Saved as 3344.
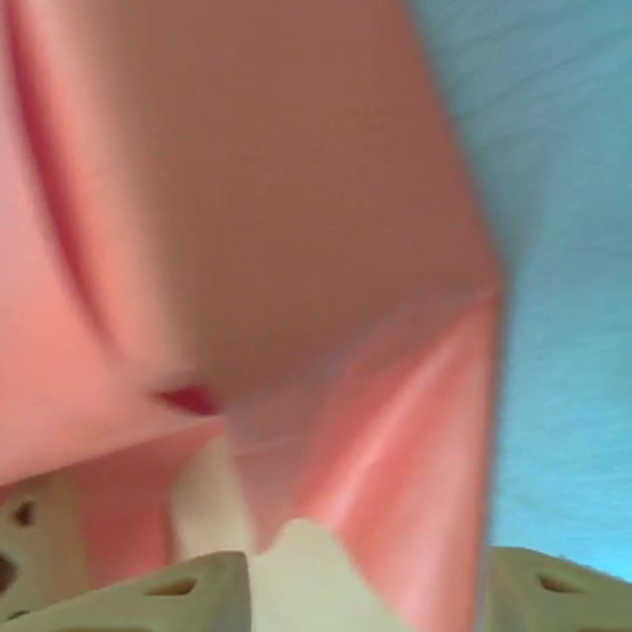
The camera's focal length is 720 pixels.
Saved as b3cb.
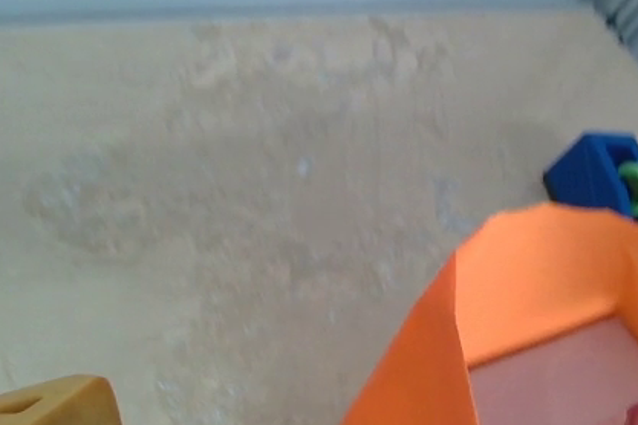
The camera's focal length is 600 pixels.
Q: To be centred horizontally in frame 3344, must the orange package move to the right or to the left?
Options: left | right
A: right
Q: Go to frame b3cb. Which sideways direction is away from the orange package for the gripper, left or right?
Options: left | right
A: left
